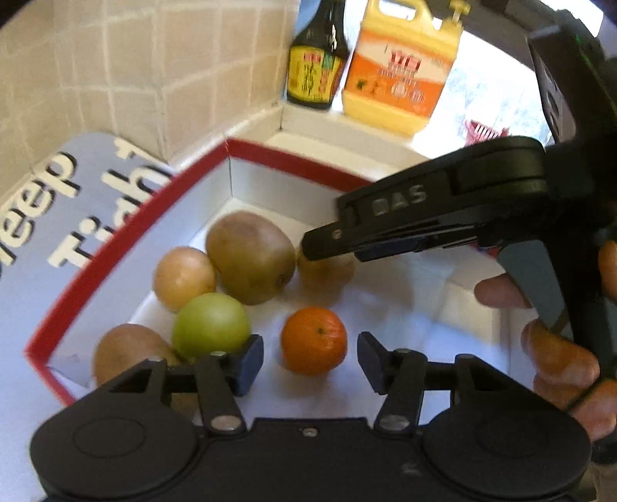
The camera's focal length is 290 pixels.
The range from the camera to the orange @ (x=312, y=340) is 157 millimeters.
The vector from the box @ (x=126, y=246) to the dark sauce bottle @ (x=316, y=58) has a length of 347 millimeters.
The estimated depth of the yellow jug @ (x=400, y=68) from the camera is 308 millimeters.
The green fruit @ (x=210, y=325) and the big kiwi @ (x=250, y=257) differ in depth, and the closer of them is the green fruit.
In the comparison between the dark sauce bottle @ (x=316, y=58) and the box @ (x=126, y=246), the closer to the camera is the box.
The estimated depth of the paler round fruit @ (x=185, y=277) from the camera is 164 millimeters.
